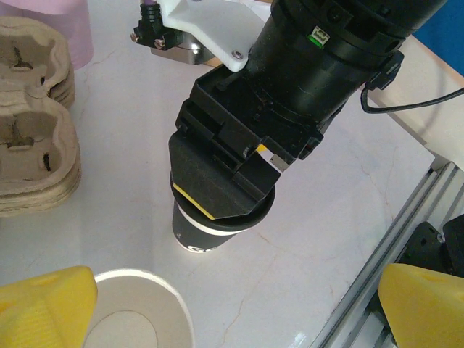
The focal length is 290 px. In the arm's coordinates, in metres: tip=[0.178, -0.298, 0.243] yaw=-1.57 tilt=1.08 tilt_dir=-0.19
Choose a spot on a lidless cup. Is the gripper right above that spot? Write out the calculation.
Lidless cup: pixel (138, 315)
Spot straight below the gripper: (179, 322)
Error right in the picture ≈ -0.024 m
Error up in the picture ≈ 0.016 m
Picture right, in the arm's axes = (cos(yaw), sin(yaw)) = (cos(-1.57), sin(-1.57)) = (0.001, -1.000)
Picture up, in the arm's axes = (-sin(yaw), cos(yaw)) = (1.000, 0.001)
Move = error right · picture right + error up · picture up = -0.024 · (0.001, -1.000) + 0.016 · (1.000, 0.001) = (0.016, 0.024) m
New position = tip + move = (0.178, -0.298) + (0.016, 0.024) = (0.194, -0.274) m
Length of the move = √(0.016² + 0.024²) = 0.029 m
Lined up (within 0.02 m)? 0.029 ≥ 0.02, so no
